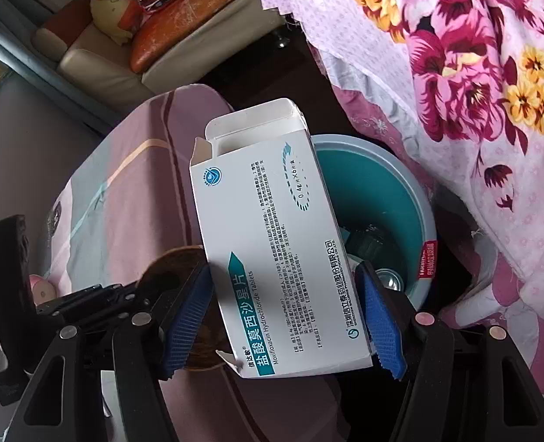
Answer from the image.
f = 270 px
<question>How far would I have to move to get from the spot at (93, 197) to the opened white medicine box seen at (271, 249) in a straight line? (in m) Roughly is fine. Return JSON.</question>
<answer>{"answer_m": 0.40}</answer>
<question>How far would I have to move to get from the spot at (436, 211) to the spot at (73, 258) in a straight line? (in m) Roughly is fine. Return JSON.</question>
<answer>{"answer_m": 0.60}</answer>
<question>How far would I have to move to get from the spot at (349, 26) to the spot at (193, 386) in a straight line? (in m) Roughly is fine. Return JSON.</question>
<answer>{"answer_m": 0.42}</answer>
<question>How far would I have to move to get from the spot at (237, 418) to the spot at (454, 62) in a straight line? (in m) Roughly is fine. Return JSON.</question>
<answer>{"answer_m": 0.35}</answer>
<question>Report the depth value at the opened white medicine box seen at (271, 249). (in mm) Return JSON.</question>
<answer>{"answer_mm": 112}</answer>
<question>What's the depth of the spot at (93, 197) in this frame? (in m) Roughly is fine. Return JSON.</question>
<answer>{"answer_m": 0.38}</answer>
